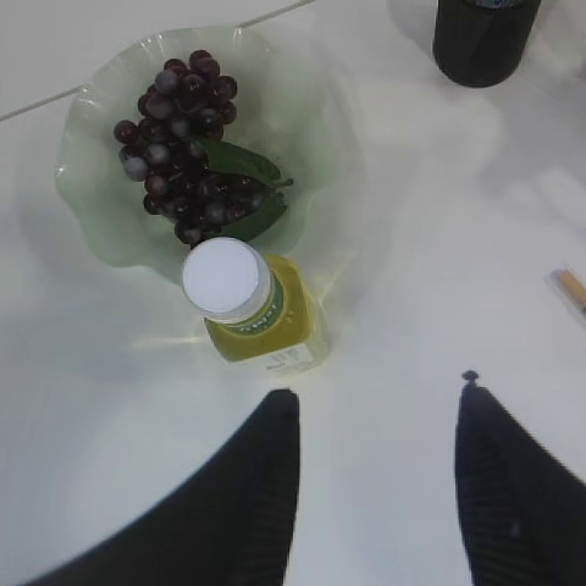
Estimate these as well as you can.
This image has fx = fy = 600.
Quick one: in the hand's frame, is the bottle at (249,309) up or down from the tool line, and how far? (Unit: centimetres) Down: 5 centimetres
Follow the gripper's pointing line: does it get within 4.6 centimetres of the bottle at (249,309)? Nope
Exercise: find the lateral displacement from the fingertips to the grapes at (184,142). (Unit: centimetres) Left: 15 centimetres
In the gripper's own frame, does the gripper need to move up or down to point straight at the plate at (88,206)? Down
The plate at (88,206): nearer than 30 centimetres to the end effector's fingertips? Nope
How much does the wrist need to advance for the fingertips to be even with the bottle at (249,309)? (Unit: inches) Approximately 7 inches
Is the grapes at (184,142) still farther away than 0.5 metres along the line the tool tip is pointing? Nope
